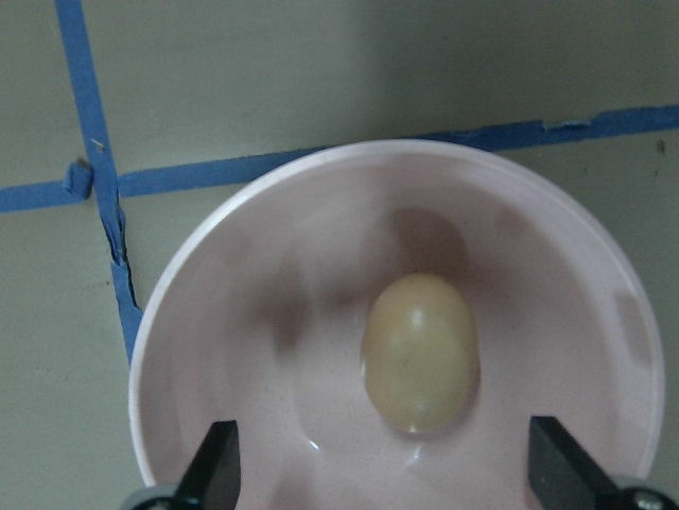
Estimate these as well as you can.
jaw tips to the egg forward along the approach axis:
0.010 m
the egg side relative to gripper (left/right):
right
